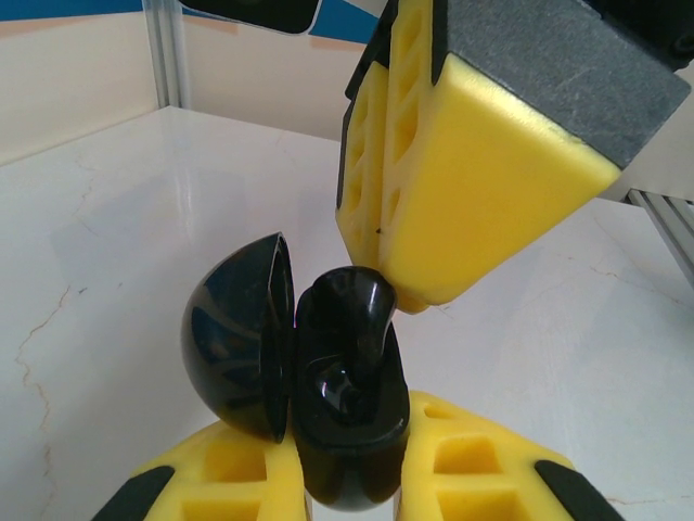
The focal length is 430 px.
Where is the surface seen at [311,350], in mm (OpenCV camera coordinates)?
(-7, 17, 79)

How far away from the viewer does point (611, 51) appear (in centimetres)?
7.6

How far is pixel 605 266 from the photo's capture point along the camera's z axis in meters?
0.416

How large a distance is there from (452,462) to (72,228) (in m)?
0.405

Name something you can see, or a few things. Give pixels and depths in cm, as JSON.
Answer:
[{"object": "lid", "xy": [233, 347], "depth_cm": 6.2}]

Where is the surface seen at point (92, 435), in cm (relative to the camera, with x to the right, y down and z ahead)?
(-13.4, 9.3, 22.1)

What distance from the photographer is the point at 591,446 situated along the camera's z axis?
0.247 m

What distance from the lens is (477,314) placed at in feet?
1.101

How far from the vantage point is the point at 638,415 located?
0.269m

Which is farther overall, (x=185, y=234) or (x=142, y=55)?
(x=142, y=55)

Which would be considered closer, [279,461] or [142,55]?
[279,461]

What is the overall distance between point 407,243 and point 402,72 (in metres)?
0.039

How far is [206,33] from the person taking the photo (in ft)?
2.163

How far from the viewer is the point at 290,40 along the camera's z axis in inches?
24.80

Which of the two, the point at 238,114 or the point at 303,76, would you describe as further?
the point at 238,114

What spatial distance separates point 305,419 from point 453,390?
224mm

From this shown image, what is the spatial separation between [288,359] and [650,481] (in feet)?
0.847

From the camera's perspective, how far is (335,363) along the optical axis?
76mm
